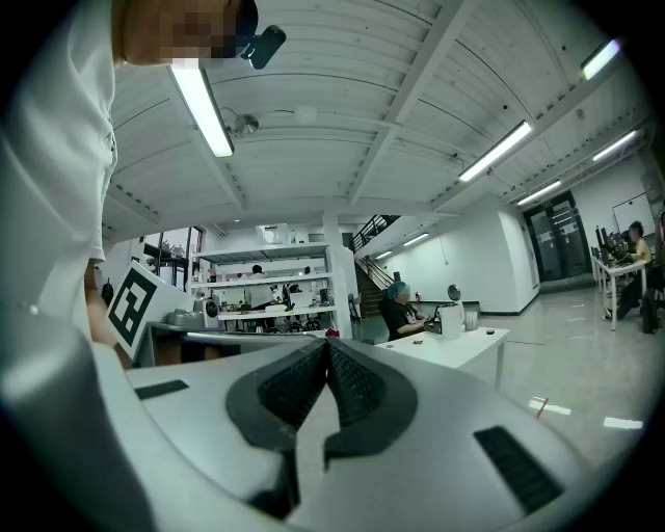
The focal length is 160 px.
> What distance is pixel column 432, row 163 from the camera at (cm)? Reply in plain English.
From where the picture was taken, pixel column 432, row 163 is about 195cm away.
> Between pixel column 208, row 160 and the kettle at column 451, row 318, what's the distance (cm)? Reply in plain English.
Measured point to point, pixel column 208, row 160 and the kettle at column 451, row 318 are 266cm apart.
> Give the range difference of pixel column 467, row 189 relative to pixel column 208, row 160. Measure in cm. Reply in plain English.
How much farther pixel column 467, row 189 is than pixel column 208, row 160 from the camera: 97cm.
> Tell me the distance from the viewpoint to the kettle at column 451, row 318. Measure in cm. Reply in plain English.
The kettle at column 451, row 318 appears at a camera distance of 90cm.
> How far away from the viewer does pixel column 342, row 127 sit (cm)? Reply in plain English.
From the lens, pixel column 342, row 127 is about 140cm away.
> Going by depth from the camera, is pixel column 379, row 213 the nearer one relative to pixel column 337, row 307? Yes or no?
No.
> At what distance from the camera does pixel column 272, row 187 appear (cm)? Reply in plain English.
Along the camera's viewing axis, pixel column 272, row 187 is 228cm out.
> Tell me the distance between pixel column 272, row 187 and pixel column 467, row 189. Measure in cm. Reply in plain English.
Between pixel column 272, row 187 and pixel column 467, row 189, the distance is 348cm.
